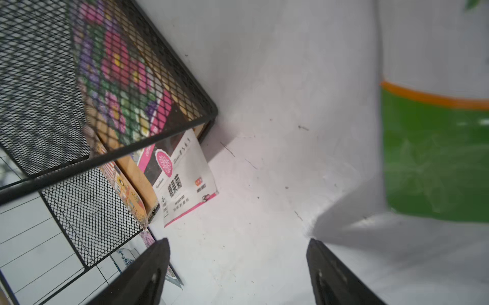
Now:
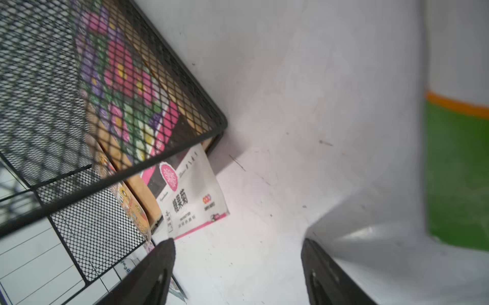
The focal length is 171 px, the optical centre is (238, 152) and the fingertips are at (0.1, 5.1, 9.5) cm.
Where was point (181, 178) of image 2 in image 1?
[176, 163]
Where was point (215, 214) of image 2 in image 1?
[206, 195]
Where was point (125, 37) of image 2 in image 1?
[121, 29]
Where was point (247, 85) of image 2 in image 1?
[235, 76]
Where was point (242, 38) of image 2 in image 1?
[229, 32]
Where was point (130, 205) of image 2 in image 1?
[127, 194]
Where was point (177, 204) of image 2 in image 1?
[172, 189]
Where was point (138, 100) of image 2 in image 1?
[134, 88]
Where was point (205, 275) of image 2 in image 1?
[200, 259]
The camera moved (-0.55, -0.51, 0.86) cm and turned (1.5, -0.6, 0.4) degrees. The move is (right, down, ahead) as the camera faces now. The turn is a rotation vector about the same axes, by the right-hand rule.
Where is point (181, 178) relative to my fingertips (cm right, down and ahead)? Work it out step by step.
Match in image 1: (176, 163)
Lens distortion: small, but non-square pixels can throw off triangulation
Depth by eye ~ 11.9 cm
Right of the camera ~ -4.0 cm
Down from the camera ~ 1.6 cm
Offset = (right, down, depth) - fingertips = (-4.0, 1.6, 11.9) - (0.1, 5.1, 9.5) = (-4.1, -3.5, 2.4) cm
Is that point where the fingertips would close? no
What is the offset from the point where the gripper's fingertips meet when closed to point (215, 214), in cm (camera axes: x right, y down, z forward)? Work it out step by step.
Match in image 1: (206, 195)
Lens distortion: small
Corrected for the turn = (206, 195) rotated by (-1.5, 0.6, -0.4) degrees = (208, 200)
Disparity in y = 200 - 214 = -14 px
Pixels from centre = 200 - 152 = 48 px
Depth = (focal length * move down - pixels from centre * move ahead) / disparity = (171 * (-0.51) - 48 * 0.86) / (-14) = (-87.21 - 41.28) / (-14) = -128.49 / (-14) = 9.2 cm
Right of the camera ~ -1.2 cm
Down from the camera ~ 3.1 cm
Offset = (right, down, depth) - fingertips = (-1.2, 3.1, 9.2) - (0.1, 5.1, 9.5) = (-1.3, -2.0, -0.3) cm
Is that point where the fingertips would close? no
